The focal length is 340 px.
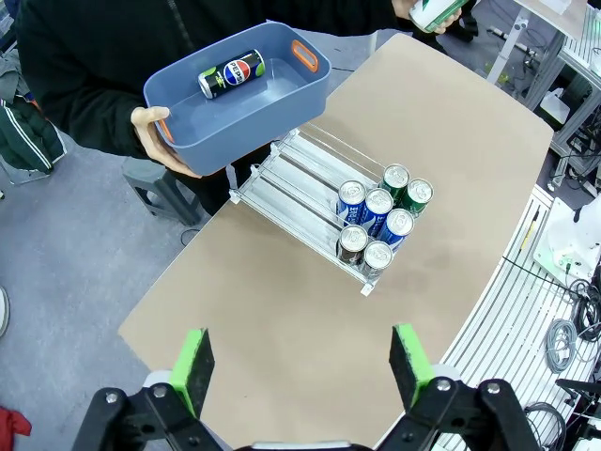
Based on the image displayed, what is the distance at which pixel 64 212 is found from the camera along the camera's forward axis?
179.2 centimetres

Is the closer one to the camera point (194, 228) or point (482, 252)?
point (482, 252)

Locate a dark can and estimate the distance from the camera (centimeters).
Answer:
[231,72], 53.8 centimeters

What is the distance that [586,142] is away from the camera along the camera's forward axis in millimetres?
1529

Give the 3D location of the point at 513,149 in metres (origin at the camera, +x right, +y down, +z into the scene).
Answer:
(0.580, -0.213, 0.788)

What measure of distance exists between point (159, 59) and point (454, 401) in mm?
685

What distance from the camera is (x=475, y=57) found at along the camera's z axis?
2061mm

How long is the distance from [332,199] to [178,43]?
1.541ft

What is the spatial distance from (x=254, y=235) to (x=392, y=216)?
31.0 centimetres

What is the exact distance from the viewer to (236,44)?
0.539 m

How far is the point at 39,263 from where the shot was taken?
1681 mm

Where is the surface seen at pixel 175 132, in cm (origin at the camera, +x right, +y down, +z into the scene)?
(-22.3, -16.7, 54.7)

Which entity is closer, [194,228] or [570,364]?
[570,364]

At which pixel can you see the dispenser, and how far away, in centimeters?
(281, 173), 78.7 centimeters

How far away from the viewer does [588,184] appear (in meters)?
1.654

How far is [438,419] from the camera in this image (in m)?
0.081

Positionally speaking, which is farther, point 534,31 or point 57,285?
point 534,31

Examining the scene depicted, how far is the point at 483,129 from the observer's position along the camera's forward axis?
0.812 meters

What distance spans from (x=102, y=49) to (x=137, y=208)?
1434 mm
